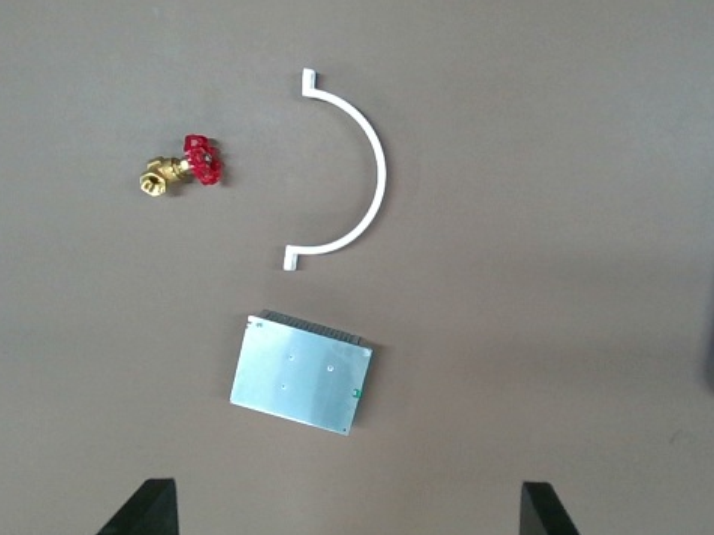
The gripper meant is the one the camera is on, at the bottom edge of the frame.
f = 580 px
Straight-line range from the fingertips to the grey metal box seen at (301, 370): forty-four centimetres.
